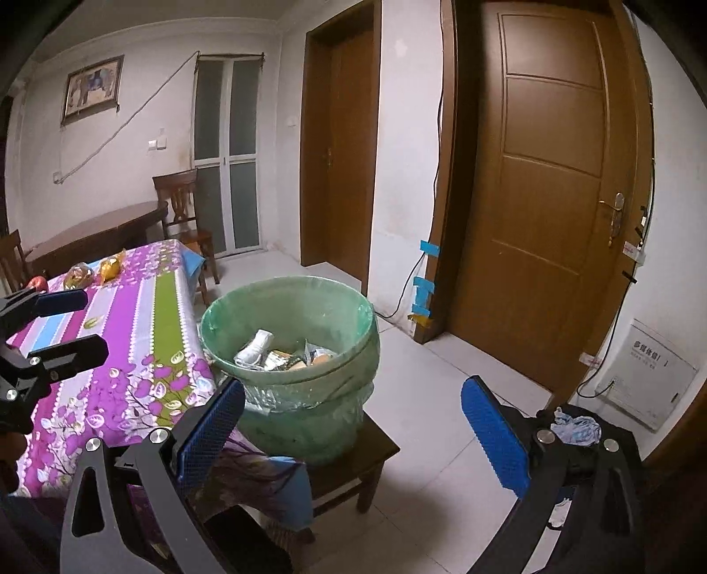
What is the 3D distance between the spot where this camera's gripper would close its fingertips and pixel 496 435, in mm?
74

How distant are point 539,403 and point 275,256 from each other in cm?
254.2

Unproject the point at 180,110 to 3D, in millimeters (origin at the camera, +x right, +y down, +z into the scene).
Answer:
(-1533, -1681, 1577)

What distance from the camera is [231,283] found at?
207.4cm

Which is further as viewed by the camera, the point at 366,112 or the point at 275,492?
the point at 366,112

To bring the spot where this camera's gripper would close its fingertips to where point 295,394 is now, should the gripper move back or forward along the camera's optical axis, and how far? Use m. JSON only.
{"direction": "forward", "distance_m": 0.130}

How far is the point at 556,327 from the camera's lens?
1028mm

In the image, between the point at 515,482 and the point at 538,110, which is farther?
the point at 538,110

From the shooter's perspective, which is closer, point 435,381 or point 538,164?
point 538,164

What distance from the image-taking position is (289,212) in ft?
7.888

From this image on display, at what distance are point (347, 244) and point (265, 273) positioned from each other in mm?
763

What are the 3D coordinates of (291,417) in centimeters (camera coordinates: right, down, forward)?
(-6.8, 12.7, 27.0)

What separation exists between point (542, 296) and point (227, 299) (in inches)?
50.44

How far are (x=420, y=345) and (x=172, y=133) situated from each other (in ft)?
8.617

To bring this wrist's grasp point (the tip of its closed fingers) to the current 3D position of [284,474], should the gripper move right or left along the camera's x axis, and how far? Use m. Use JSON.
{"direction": "left", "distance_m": 0.066}

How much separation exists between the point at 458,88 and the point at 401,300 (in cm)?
119.6

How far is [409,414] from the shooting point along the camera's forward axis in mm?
1073

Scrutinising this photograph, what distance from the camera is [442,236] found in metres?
1.213

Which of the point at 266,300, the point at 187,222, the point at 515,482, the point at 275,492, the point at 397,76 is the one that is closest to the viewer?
the point at 515,482

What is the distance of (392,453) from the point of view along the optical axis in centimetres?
45.6

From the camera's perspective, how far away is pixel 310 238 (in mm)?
2357

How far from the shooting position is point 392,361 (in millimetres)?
1375

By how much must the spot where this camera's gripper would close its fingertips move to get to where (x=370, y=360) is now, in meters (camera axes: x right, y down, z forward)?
(0.020, 0.037, 0.197)

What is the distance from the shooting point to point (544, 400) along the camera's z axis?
106.1cm

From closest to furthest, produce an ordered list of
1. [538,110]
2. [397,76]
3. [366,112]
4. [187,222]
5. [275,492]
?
1. [275,492]
2. [538,110]
3. [397,76]
4. [366,112]
5. [187,222]

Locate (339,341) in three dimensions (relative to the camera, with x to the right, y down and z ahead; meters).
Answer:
(-0.023, 0.070, 0.450)

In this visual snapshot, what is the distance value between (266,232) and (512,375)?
2.579m
